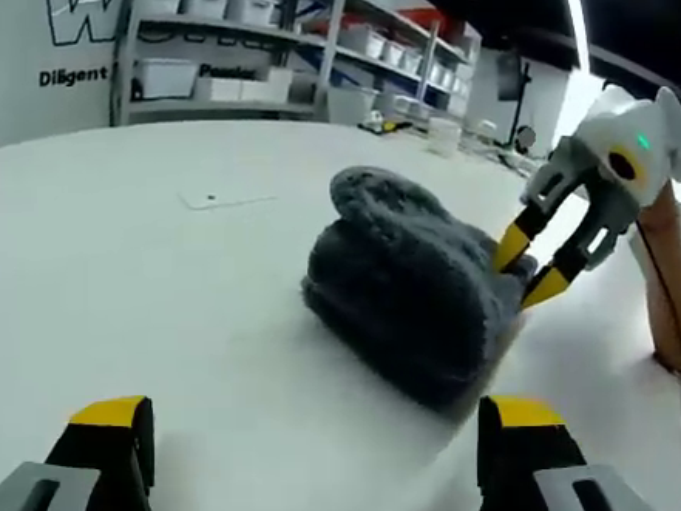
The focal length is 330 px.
closer to viewer the white round-edged bench at pixel (45, 275) vs the point at (447, 19): the white round-edged bench at pixel (45, 275)
3D dist the point at (292, 348) to the white round-edged bench at pixel (45, 275): 20.2 cm
the point at (447, 19) to the point at (564, 377) dist: 563.4 cm
depth order the point at (138, 224) vs the point at (564, 377) - farther: the point at (138, 224)
the point at (119, 213) z distance from camera: 28.3 cm
